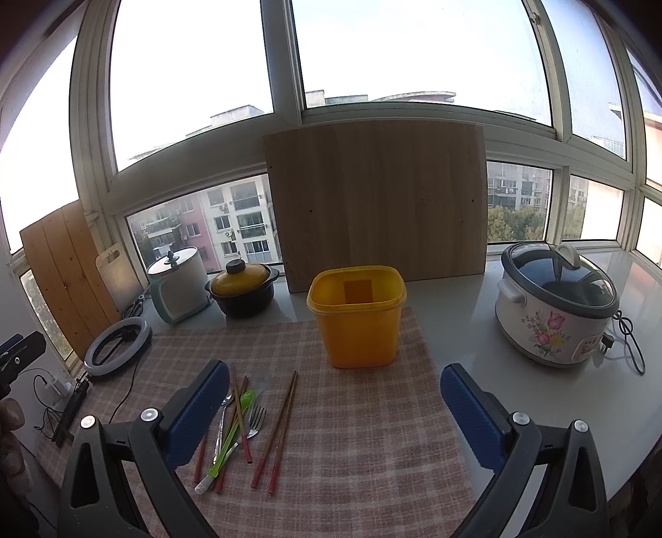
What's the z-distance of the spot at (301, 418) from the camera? ~349 millimetres
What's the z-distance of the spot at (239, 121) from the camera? ~514 millimetres
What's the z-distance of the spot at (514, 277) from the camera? ~350 millimetres
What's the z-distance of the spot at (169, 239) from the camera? ~748 millimetres
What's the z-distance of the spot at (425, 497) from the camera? ~213 millimetres
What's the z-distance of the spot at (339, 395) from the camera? ~379 millimetres
